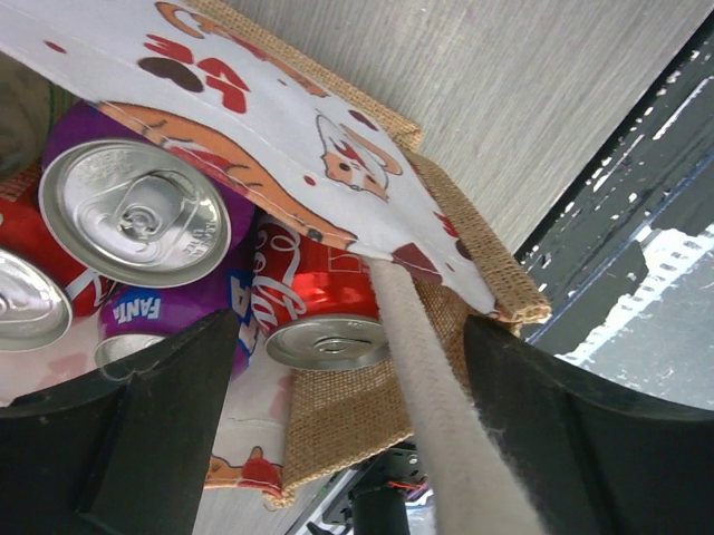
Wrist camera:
1. How far into the scene is the spot at 548,332, counting from the camera?
From the lens, the spot at 548,332 is about 36.1cm away.
2. Work out which of the spot at 20,297 and the spot at 423,501 is closer to the camera.
Comparing the spot at 20,297 and the spot at 423,501, the smaller distance from the camera belongs to the spot at 20,297.
3. If you measured straight from the spot at 423,501 to the spot at 87,358 with a ruler, what would you get?
The distance from the spot at 423,501 to the spot at 87,358 is 46.3cm.
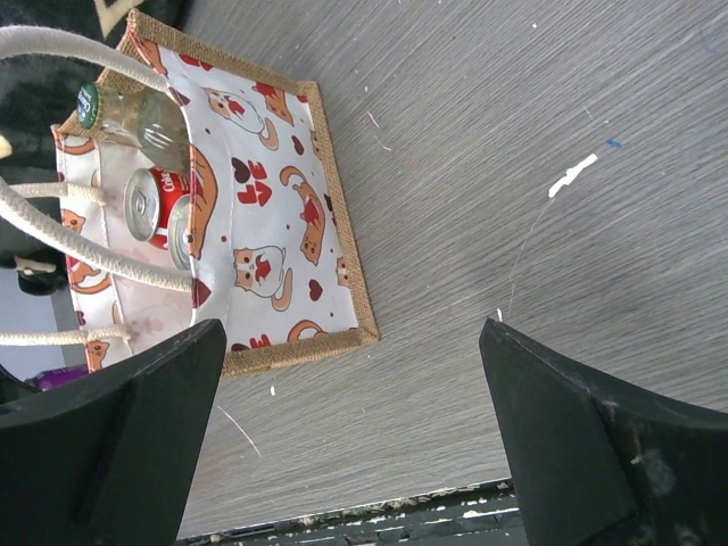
4. How far into the scene is the spot at 607,125, counting from the camera?
From the lens, the spot at 607,125 is about 23.9cm away.
5. Work out which of the spot at 559,372 and the spot at 109,80 is closer to the camera.
Comparing the spot at 559,372 and the spot at 109,80, the smaller distance from the camera belongs to the spot at 559,372.
6. If you measured straight from the spot at 109,80 to the spot at 478,509 with a ruler, what would you get?
The distance from the spot at 109,80 to the spot at 478,509 is 36.3cm.
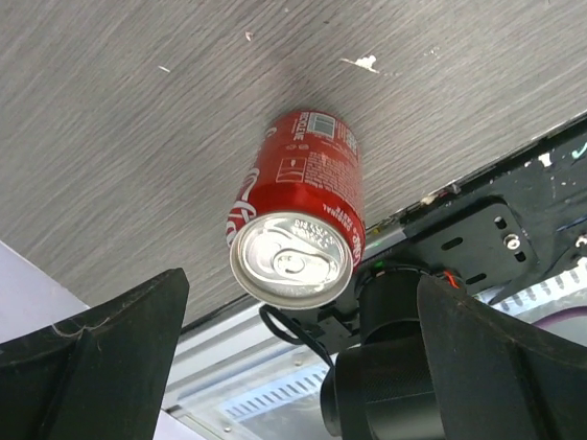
7. How far into the scene is the spot at 289,99, counting from the camera?
From the lens, the spot at 289,99 is about 25.6cm away.
8. Work out which of the spot at 462,116 and the spot at 216,419 is closer to the camera.
Comparing the spot at 462,116 and the spot at 216,419, the smaller distance from the camera belongs to the spot at 462,116.
9. If you measured straight from the spot at 189,303 to the spot at 580,93 with a ruler, what would you get?
The distance from the spot at 189,303 to the spot at 580,93 is 32.9cm.
